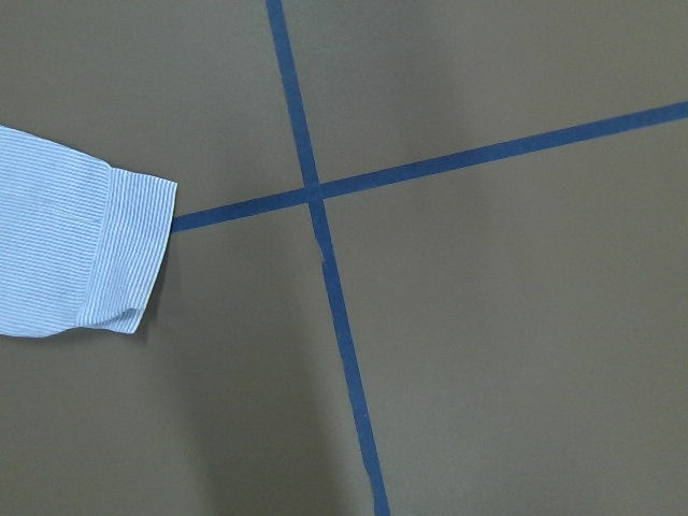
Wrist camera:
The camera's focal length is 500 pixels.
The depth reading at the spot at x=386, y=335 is 31.9 centimetres.
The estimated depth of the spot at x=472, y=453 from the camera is 31.6 centimetres.
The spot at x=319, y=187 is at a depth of 32.0 centimetres.
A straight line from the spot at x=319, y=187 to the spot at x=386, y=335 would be 10.5 centimetres long.
